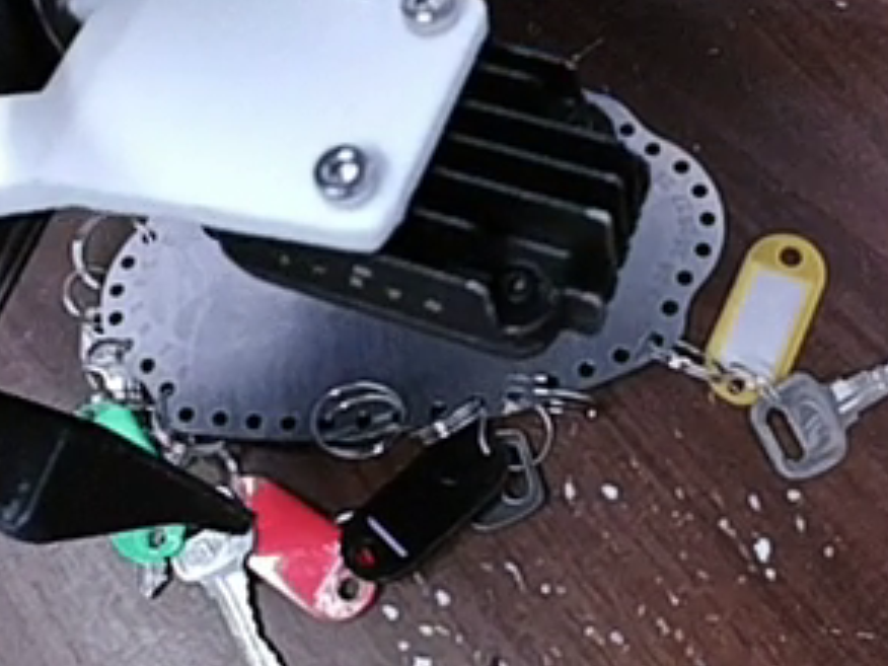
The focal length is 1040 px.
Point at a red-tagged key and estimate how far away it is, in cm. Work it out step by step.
Pixel: (296, 548)
Endpoints: (274, 586), (323, 515)
Size in the image = √((323 − 274)² + (586 − 515)²) = 86 px
Real size ≈ 2.2 cm
Distance = focal length × real size ÷ size in the image = 1040 × 2.2 ÷ 86 = 26.6 cm
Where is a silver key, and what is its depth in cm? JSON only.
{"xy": [801, 409], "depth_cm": 24.6}
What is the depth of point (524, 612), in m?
0.239
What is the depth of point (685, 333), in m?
0.261
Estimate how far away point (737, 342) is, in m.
0.256
